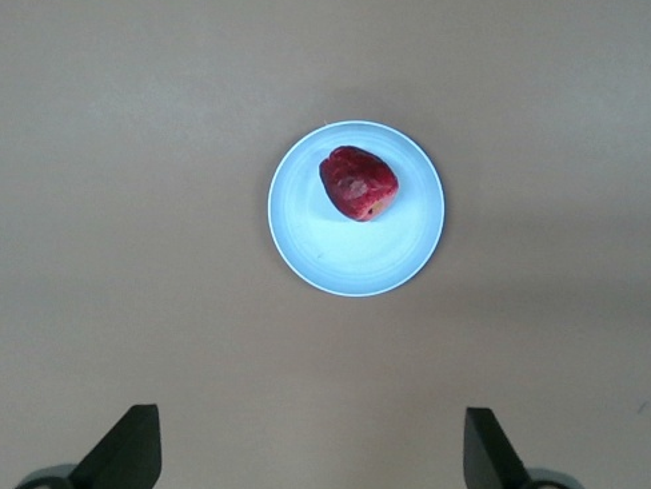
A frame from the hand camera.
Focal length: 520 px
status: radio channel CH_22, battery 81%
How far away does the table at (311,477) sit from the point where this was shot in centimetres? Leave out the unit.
67.5

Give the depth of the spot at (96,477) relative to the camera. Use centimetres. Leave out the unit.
11.6

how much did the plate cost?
can't tell from the photo

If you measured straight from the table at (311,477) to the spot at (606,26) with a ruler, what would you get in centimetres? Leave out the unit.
64.3

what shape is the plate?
round, like a circle

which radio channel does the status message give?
the radio channel is CH_22.

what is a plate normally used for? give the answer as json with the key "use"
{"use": "holding or serving food"}

